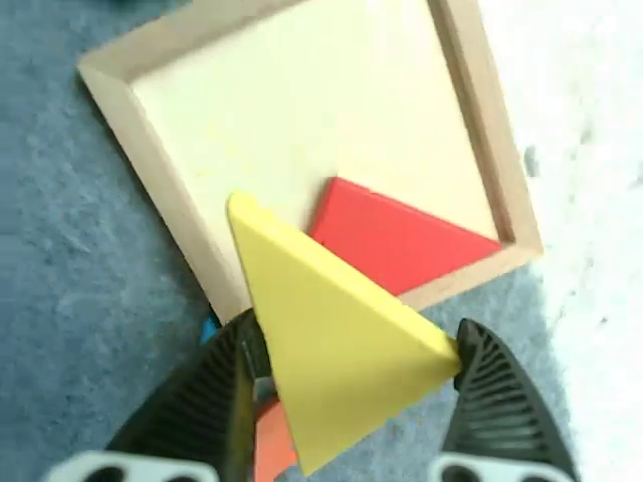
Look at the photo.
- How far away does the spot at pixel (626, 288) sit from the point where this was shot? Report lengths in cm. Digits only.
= 19.1
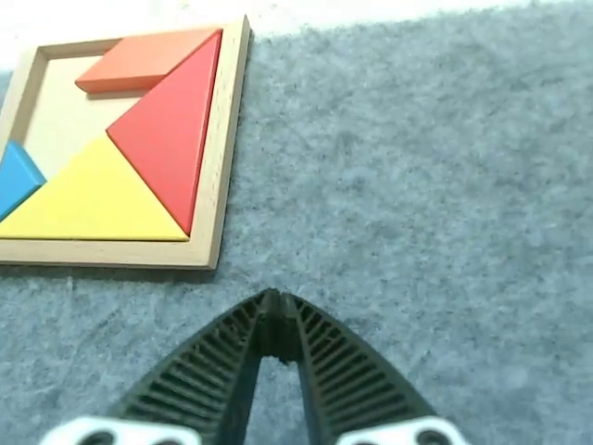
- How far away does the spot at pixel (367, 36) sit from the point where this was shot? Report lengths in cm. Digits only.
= 18.6
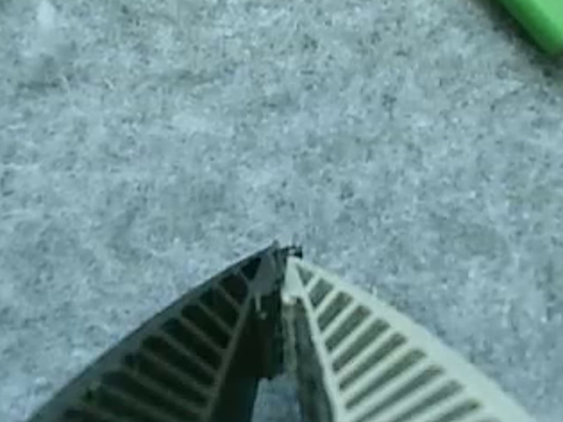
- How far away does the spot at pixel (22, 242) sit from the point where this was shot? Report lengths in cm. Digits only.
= 13.9
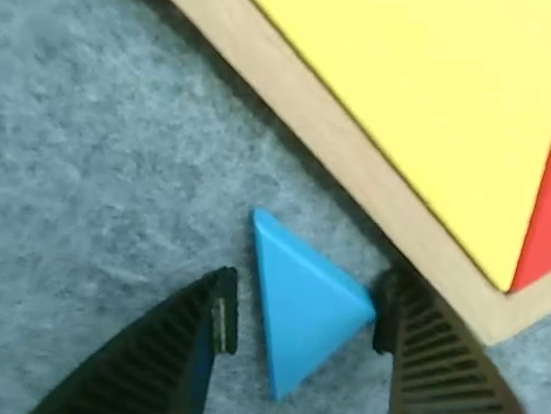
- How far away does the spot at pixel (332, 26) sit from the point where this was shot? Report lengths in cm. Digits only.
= 8.7
